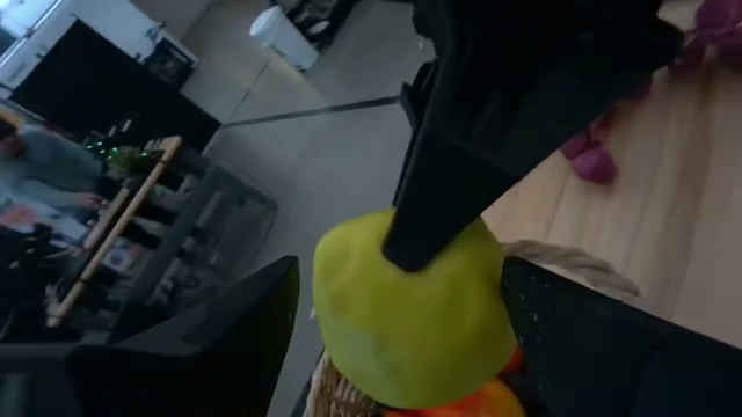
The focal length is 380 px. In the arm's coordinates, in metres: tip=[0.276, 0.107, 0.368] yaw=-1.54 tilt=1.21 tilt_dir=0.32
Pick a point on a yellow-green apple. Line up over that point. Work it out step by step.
Yellow-green apple: at (405, 313)
Spot straight below the gripper: (423, 290)
Gap right in the picture ≈ -0.008 m
Gap up in the picture ≈ -0.004 m
Picture right, in the arm's axes = (cos(yaw), sin(yaw)) = (cos(-1.54), sin(-1.54)) = (0.031, -1.000)
Picture up, in the arm's axes = (-sin(yaw), cos(yaw)) = (1.000, 0.031)
Move = gap right * picture right + gap up * picture up = -0.008 * (0.031, -1.000) + (-0.004) * (1.000, 0.031) = (-0.004, 0.008) m
Goal = tip + move = (0.276, 0.107) + (-0.004, 0.008) = (0.272, 0.115) m
Length of the move = sqrt((-0.004)^2 + 0.008^2) = 0.009 m
Lined up before moving (within 0.02 m)? 0.009 < 0.02, so yes
